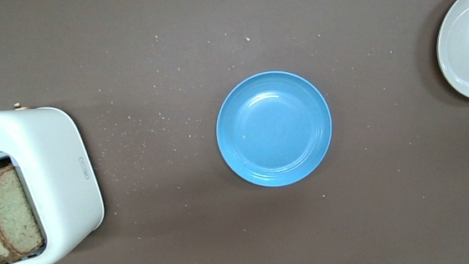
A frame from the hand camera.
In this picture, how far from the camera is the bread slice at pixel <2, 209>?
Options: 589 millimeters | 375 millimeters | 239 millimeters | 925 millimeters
375 millimeters
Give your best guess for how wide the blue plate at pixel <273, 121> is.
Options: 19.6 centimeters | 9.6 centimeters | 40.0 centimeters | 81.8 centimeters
19.6 centimeters
